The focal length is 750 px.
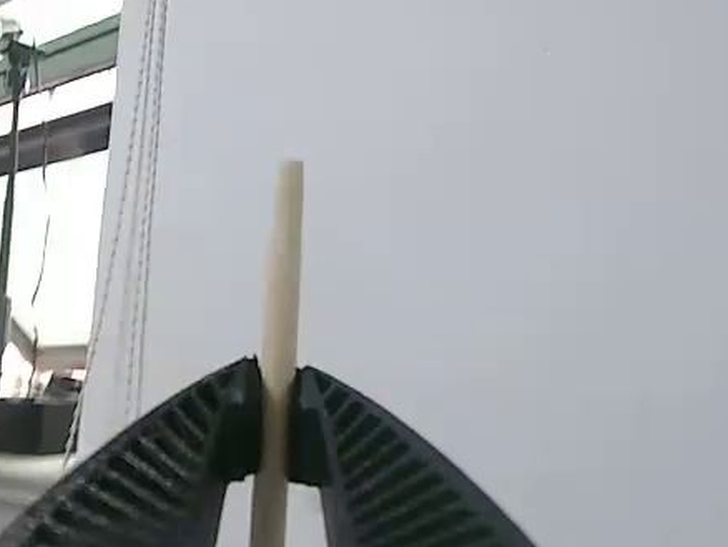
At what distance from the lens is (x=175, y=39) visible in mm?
655

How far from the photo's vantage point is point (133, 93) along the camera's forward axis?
0.672 metres

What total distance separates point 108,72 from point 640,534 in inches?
29.18

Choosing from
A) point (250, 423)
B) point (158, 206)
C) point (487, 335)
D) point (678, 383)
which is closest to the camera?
point (250, 423)

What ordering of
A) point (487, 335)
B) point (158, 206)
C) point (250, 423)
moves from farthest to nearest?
point (158, 206) > point (487, 335) > point (250, 423)

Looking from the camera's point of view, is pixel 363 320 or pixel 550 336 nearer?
pixel 550 336

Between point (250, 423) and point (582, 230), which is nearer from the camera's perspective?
point (250, 423)

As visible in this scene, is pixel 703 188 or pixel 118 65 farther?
pixel 118 65

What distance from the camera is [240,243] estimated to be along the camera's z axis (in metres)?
0.592

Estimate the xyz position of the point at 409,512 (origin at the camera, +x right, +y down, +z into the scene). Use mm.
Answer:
(5, 29, 92)

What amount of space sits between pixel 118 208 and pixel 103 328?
0.108m

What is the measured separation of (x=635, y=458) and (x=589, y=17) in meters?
0.263

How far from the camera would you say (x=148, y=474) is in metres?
0.096

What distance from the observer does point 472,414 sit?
47.9 cm

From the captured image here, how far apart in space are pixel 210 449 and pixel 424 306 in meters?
0.406

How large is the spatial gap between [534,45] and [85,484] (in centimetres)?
45.0

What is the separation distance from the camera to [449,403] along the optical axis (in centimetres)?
48.7

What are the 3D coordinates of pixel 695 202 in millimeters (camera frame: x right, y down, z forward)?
(183, -40, 424)

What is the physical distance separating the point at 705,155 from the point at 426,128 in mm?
176

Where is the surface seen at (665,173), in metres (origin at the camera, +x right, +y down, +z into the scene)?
(0.171, -0.057, 0.433)

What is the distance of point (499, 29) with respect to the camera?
49.6cm

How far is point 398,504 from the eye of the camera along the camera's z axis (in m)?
0.094

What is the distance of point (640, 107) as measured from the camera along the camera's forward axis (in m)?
0.444
